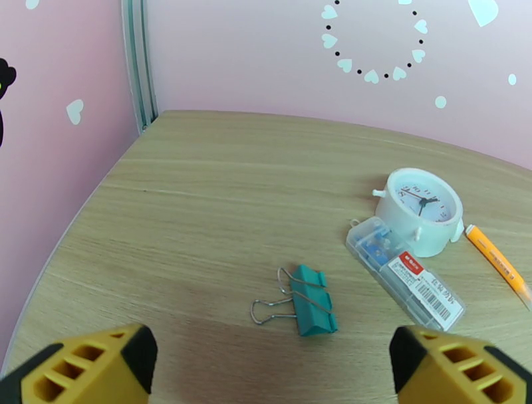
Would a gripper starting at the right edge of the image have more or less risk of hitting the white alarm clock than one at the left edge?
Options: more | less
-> more
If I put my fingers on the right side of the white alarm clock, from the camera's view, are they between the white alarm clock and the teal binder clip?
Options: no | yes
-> no
